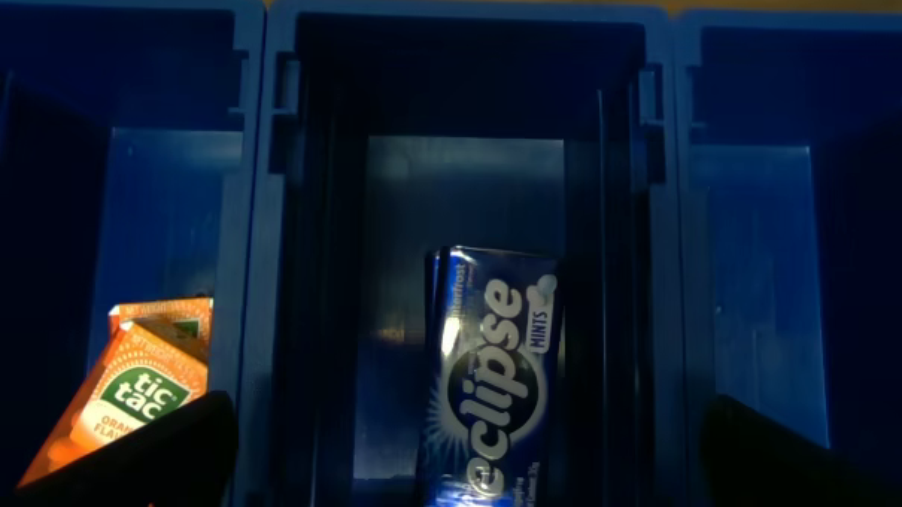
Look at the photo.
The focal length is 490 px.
Prompt: I need to line up with the dark mint pack near (492, 375). How far sideways, in cm?
Response: right 0.4 centimetres

Prompt: How far is the dark mint pack near (492, 375) in front of your fingers, counting only the direction they point, in cm?
Response: 3.6 centimetres

